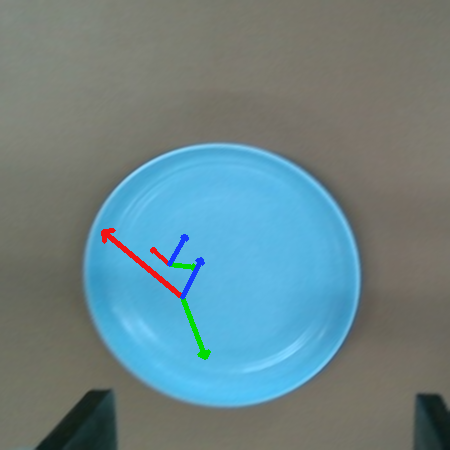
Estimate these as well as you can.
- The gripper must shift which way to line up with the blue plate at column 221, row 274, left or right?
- left
